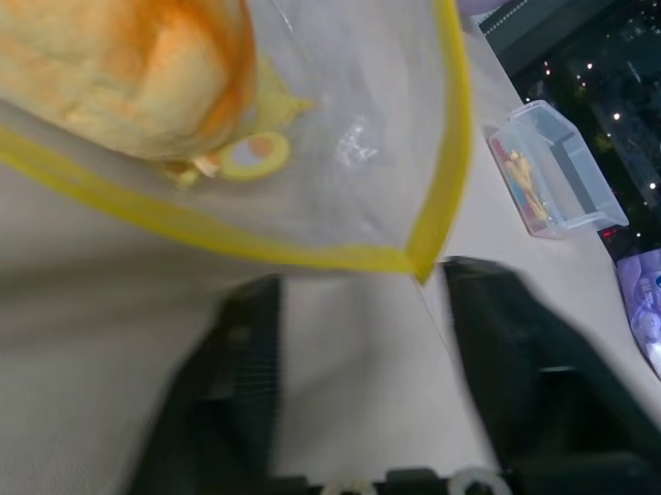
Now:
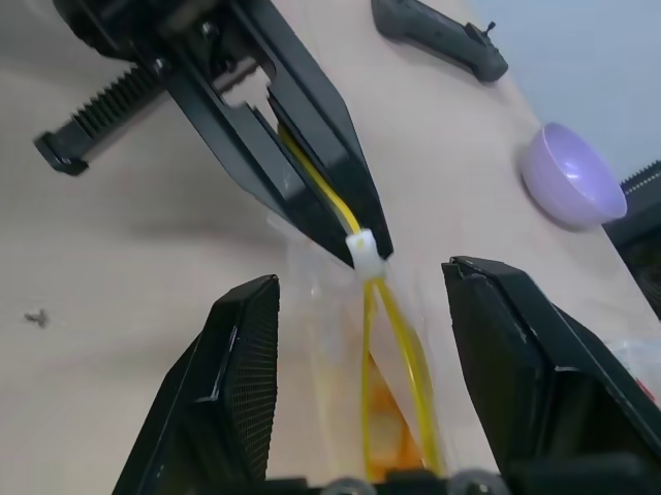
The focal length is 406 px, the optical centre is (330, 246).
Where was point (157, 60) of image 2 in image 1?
moved
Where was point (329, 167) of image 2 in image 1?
moved
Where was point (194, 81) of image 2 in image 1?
moved
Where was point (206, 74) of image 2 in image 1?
moved
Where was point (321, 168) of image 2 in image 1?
moved
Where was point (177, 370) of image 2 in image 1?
on the gripper
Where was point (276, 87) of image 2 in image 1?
moved
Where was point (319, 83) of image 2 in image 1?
moved
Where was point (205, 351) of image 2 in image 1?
on the gripper
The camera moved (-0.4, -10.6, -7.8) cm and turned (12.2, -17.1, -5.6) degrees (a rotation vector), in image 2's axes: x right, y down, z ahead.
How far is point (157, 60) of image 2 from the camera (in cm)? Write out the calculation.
In image 1: it moved, so can't triangulate
Depth: about 11.3 cm
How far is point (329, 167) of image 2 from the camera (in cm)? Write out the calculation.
In image 1: it moved, so can't triangulate
Depth: about 10.3 cm
